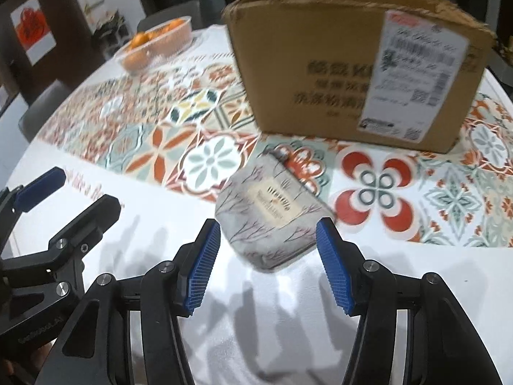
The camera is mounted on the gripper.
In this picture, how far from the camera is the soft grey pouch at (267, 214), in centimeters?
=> roughly 17.8 cm
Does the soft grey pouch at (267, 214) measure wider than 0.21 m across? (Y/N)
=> N
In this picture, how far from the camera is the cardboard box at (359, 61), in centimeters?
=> roughly 15.6 cm
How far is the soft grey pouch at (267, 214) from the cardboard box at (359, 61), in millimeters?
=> roughly 145 mm
